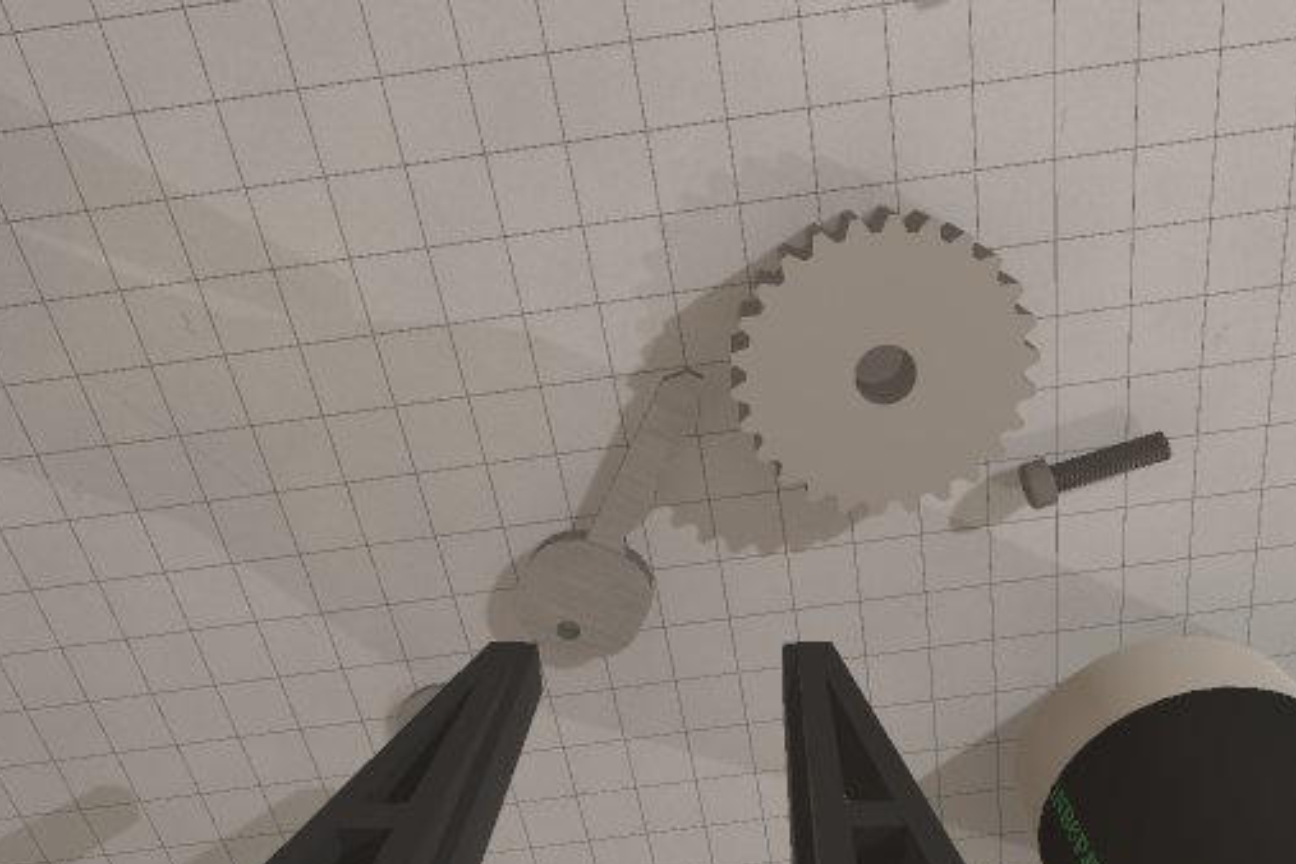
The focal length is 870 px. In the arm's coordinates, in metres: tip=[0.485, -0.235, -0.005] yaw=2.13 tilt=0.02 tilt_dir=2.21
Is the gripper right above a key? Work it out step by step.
Key: at (599, 555)
Going straight down, the gripper lands at: (683, 493)
Error right in the picture ≈ -0.014 m
Error up in the picture ≈ -0.010 m
Picture right, in the arm's axes = (cos(yaw), sin(yaw)) = (cos(2.13), sin(2.13)) = (-0.531, 0.848)
Picture up, in the arm's axes = (-sin(yaw), cos(yaw)) = (-0.848, -0.531)
Move = error right × picture right + error up × picture up = -0.014 × (-0.531, 0.848) + (-0.010) × (-0.848, -0.531) = (0.016, -0.007) m
Goal = tip + move = (0.485, -0.235) + (0.016, -0.007) = (0.501, -0.242) m
Length of the move = √(0.016² + (-0.007)²) = 0.017 m
Lined up (within 0.02 m)? 0.017 < 0.02, so yes
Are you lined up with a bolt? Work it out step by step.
Bolt: at (1090, 469)
Going straight down, the gripper lands at: (683, 493)
Error right in the picture ≈ 0.065 m
Error up in the picture ≈ 0.005 m
Picture right, in the arm's axes = (cos(yaw), sin(yaw)) = (cos(2.13), sin(2.13)) = (-0.531, 0.848)
Picture up, in the arm's axes = (-sin(yaw), cos(yaw)) = (-0.848, -0.531)
Move = error right × picture right + error up × picture up = 0.065 × (-0.531, 0.848) + 0.005 × (-0.848, -0.531) = (-0.039, 0.052) m
Goal = tip + move = (0.485, -0.235) + (-0.039, 0.052) = (0.446, -0.183) m
Length of the move = √((-0.039)² + 0.052²) = 0.065 m
Lined up (within 0.02 m)? 0.065 ≥ 0.02, so no
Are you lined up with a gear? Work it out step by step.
Gear: at (857, 313)
Going straight down, the gripper lands at: (683, 493)
Error right in the picture ≈ 0.026 m
Error up in the picture ≈ 0.032 m
Picture right, in the arm's axes = (cos(yaw), sin(yaw)) = (cos(2.13), sin(2.13)) = (-0.531, 0.848)
Picture up, in the arm's axes = (-sin(yaw), cos(yaw)) = (-0.848, -0.531)
Move = error right × picture right + error up × picture up = 0.026 × (-0.531, 0.848) + 0.032 × (-0.848, -0.531) = (-0.041, 0.005) m
Goal = tip + move = (0.485, -0.235) + (-0.041, 0.005) = (0.444, -0.230) m
Length of the move = √((-0.041)² + 0.005²) = 0.041 m
Lined up (within 0.02 m)? 0.041 ≥ 0.02, so no
